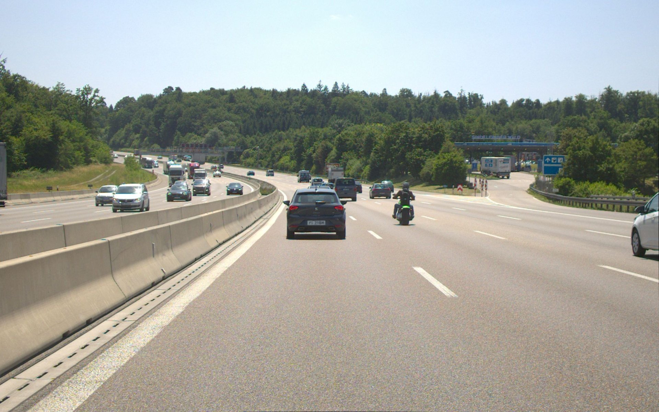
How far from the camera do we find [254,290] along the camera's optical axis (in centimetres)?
1813

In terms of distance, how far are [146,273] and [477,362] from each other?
7.50 meters

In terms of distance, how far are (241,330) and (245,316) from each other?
133 centimetres

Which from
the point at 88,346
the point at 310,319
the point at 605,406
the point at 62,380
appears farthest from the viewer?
the point at 310,319

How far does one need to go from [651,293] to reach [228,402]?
10.3m

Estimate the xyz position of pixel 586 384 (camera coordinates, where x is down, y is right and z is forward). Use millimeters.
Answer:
(1445, 2070, 9379)

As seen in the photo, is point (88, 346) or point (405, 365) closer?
point (405, 365)

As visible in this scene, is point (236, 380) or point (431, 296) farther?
point (431, 296)

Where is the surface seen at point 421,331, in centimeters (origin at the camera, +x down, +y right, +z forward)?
(142, 104, 1291)

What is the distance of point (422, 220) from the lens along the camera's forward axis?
4354cm

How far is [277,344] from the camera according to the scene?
11.8 m

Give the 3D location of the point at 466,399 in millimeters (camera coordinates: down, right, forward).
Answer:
(1456, 1037, 8732)

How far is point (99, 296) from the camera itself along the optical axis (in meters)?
13.5

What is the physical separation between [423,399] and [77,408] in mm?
2505

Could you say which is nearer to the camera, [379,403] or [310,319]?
[379,403]

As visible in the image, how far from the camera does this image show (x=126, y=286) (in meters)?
15.2

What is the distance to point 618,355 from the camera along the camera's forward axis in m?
10.9

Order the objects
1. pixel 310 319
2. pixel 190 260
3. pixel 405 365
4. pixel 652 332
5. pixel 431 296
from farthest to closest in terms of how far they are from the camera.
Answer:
pixel 190 260
pixel 431 296
pixel 310 319
pixel 652 332
pixel 405 365

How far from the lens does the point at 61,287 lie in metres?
11.8

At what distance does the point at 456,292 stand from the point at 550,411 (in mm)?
9476

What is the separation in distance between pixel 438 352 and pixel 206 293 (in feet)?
22.3

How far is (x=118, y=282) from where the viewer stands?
14.8 meters

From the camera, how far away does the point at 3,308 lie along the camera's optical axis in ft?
31.9
